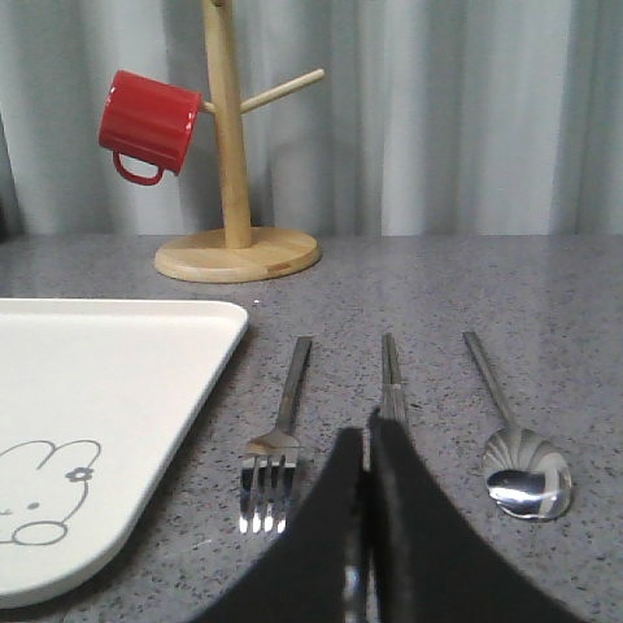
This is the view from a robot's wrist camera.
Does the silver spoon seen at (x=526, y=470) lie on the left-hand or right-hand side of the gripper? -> Right.
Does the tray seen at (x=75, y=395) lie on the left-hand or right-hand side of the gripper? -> Left.
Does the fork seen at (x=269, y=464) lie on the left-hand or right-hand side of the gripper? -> Left.
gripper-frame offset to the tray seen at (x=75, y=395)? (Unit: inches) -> 6.3in to the left, then 4.1in down, then 8.4in forward.
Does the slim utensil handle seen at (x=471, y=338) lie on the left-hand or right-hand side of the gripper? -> Right.
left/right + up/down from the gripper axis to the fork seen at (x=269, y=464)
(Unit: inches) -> 1.6in to the left, then 3.4in down.
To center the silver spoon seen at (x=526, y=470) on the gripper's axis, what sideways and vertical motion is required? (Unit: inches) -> 2.7in to the right, then 3.7in down.
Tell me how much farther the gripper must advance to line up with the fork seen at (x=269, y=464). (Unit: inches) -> 5.0in.
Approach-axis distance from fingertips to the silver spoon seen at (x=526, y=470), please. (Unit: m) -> 0.134m.
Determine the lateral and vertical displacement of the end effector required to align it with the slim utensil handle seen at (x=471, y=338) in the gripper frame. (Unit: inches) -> 2.7in to the right, then 4.0in down.
